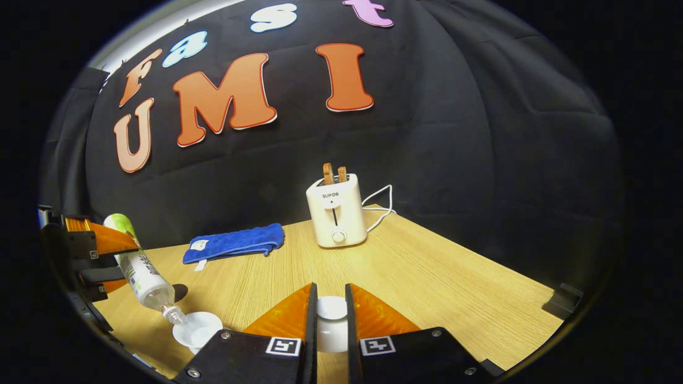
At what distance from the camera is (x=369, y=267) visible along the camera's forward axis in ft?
1.116

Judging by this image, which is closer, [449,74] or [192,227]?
[449,74]

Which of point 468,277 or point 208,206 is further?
point 208,206

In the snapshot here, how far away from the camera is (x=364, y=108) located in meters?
0.600

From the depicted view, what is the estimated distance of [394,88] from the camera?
0.587 m

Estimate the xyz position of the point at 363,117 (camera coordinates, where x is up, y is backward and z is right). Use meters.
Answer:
(0.280, -0.611, 0.075)

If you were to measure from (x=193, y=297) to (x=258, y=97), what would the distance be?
649 mm

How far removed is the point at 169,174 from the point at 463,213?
1.019 meters

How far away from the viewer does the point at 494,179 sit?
0.459 meters

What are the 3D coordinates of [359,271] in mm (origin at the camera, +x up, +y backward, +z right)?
(-163, -332, 34)

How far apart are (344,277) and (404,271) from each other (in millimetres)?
105

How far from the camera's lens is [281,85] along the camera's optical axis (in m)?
0.532

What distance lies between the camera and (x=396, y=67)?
22.00 inches

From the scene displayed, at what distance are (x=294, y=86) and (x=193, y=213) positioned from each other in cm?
60.7

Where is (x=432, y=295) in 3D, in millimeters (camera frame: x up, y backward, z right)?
(-162, -221, 131)

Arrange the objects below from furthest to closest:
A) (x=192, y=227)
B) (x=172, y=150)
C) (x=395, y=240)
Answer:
(x=192, y=227) → (x=172, y=150) → (x=395, y=240)

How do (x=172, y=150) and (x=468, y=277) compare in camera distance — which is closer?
(x=468, y=277)

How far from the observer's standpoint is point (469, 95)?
43.0 cm

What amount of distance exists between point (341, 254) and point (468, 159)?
473 mm

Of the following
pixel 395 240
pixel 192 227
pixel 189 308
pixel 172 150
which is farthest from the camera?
pixel 192 227

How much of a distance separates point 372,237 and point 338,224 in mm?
106

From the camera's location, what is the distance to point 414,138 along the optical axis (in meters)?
0.623

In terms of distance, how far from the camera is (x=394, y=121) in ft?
2.071
